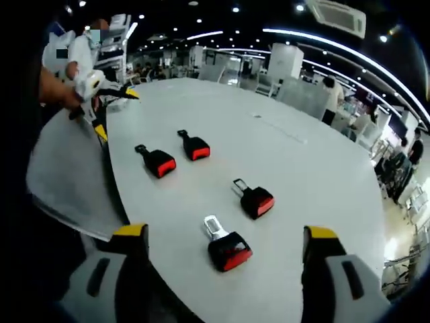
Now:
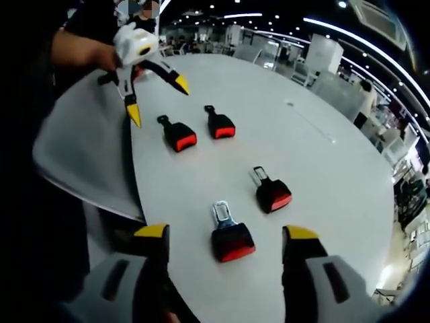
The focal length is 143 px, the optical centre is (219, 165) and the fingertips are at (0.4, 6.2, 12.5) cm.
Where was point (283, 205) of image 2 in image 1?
[268, 209]
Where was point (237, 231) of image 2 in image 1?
[231, 239]
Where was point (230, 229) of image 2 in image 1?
[224, 239]
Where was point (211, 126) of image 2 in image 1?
[187, 149]
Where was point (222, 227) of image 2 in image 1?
[216, 239]
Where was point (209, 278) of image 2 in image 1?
[215, 289]
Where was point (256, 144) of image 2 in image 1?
[231, 159]
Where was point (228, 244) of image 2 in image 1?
[226, 254]
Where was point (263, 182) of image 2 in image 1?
[244, 192]
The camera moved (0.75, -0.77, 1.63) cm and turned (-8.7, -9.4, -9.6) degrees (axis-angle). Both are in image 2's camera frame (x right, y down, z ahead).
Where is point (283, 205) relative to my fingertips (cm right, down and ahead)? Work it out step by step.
Match in image 1: (268, 209)
Lens distortion: small
Without the rotation = (268, 209) rotated by (8.7, 9.4, 9.6) degrees = (287, 198)
Shift in y = 198 - 205 = -7 px, too small to triangulate
Estimated depth ≈ 21.8 cm
Right of the camera ≈ 10.8 cm
Down from the camera ≈ 6.8 cm
Offset = (right, down, depth) - fingertips = (10.8, 6.8, 21.8) - (0.4, 6.2, 12.5) = (10.4, 0.6, 9.3) cm
Between the fingers? no
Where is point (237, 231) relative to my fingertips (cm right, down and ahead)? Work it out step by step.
Match in image 1: (231, 239)
Lens distortion: too large to triangulate
Estimated depth ≈ 17.1 cm
Right of the camera ≈ 2.3 cm
Down from the camera ≈ 8.6 cm
Offset = (right, down, depth) - fingertips = (2.3, 8.6, 17.1) - (0.4, 6.2, 12.5) = (1.9, 2.4, 4.6) cm
Between the fingers? no
